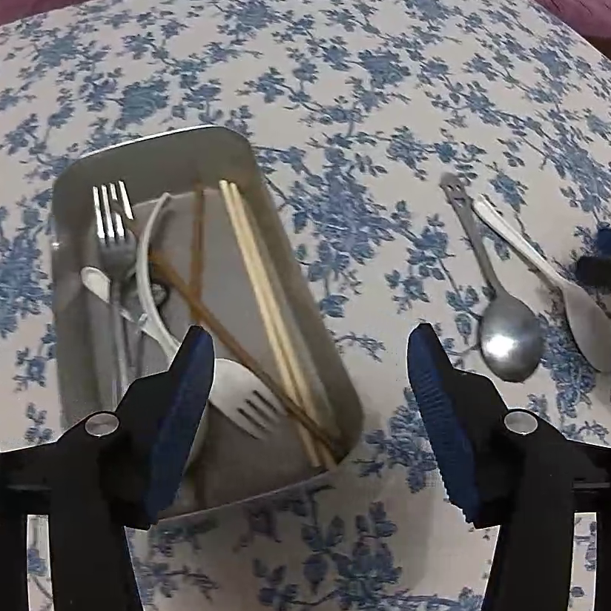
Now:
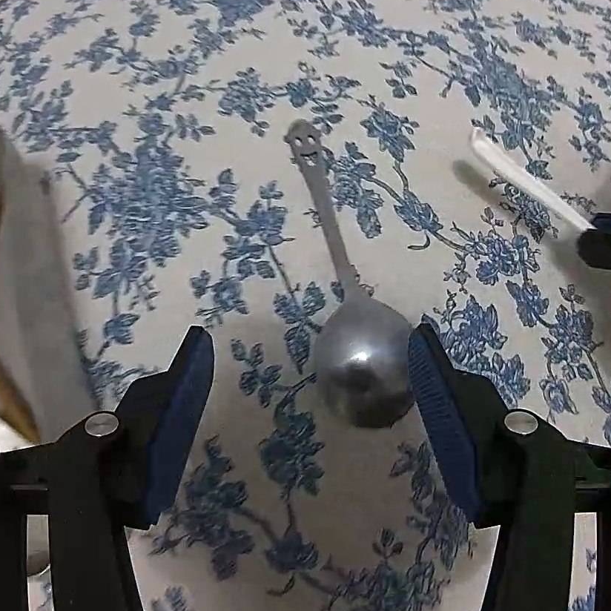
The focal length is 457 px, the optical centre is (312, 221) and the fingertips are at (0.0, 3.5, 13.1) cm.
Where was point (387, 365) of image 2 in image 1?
[523, 341]
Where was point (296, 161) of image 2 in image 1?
[449, 202]
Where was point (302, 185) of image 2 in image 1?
[456, 219]
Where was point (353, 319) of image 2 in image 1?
[502, 310]
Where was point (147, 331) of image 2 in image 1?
[355, 309]
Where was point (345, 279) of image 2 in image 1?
[495, 285]
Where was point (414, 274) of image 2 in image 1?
[531, 289]
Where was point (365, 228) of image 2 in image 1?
[500, 254]
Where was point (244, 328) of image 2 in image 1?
[427, 311]
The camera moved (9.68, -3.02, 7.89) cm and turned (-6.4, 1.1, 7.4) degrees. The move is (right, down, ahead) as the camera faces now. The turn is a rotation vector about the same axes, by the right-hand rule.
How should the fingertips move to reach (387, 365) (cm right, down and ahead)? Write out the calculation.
Same point in image 1: (523, 341)
Lens distortion: too large to triangulate
Depth ≈ 17.2 cm
Right of the camera ≈ 3.0 cm
Down from the camera ≈ 5.7 cm
Offset = (right, down, depth) - fingertips = (3.0, 5.7, 17.2) - (0.0, 3.5, 13.1) = (3.0, 2.2, 4.1) cm
Between the fingers? no
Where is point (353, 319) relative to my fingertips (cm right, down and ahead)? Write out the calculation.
Same point in image 1: (502, 310)
Lens distortion: too large to triangulate
Depth ≈ 18.2 cm
Right of the camera = (x - centre x) · depth / focal length = (353 - 312) · 18.2 / 457 = 1.6 cm
Down from the camera = (y - centre y) · depth / focal length = (319 - 221) · 18.2 / 457 = 3.9 cm
Offset = (right, down, depth) - fingertips = (1.6, 3.9, 18.2) - (0.0, 3.5, 13.1) = (1.6, 0.4, 5.1) cm
Between the fingers? no
